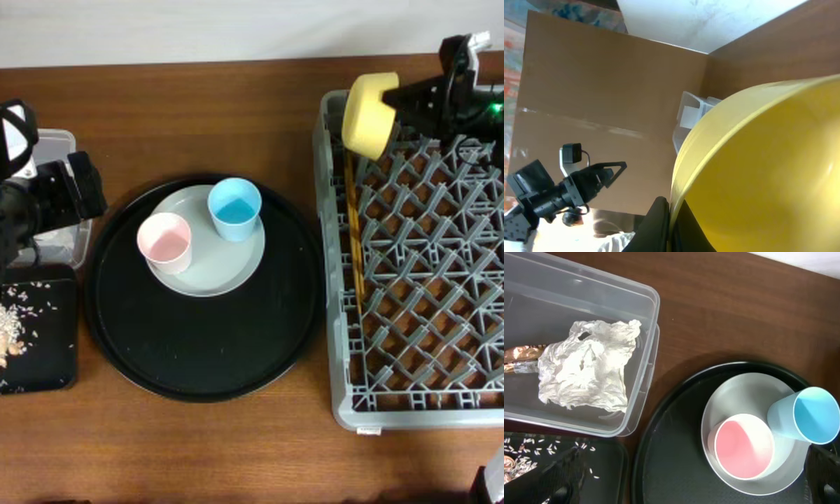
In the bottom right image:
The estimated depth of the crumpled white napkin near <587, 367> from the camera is 0.293 m.
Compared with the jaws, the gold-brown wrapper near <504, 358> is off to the left.
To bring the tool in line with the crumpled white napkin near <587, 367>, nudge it left.
